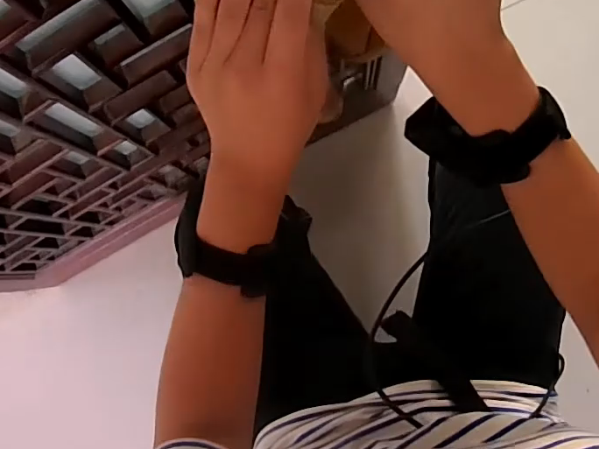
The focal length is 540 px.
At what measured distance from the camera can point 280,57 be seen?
280 millimetres

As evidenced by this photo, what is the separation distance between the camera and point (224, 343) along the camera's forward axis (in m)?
0.357

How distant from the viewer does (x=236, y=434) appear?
365mm

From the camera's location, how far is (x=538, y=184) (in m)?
0.301

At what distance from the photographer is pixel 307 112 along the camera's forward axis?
1.023 ft

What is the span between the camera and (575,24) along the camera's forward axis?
0.845 m

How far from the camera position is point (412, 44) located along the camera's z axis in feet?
0.908

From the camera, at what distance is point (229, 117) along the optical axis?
30.9 cm

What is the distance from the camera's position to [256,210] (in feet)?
1.114

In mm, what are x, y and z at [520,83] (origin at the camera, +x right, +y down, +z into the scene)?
(125, -79, 280)

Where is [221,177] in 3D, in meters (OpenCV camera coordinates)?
(-0.049, -0.029, 0.336)

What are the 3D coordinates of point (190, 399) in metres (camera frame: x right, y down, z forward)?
(-0.077, 0.122, 0.358)
